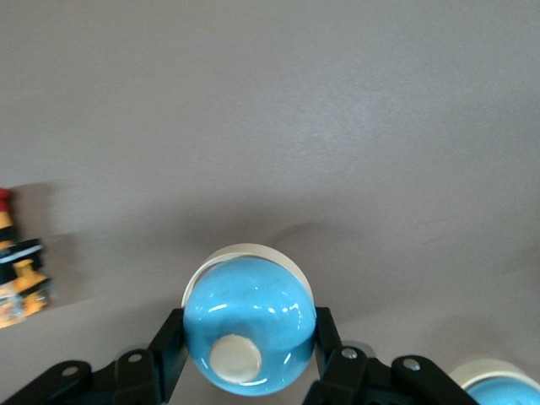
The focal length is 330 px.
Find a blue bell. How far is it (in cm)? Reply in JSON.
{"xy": [250, 326], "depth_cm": 12.2}
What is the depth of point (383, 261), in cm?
19.6
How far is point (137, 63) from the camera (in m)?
0.19
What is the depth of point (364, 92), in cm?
18.8
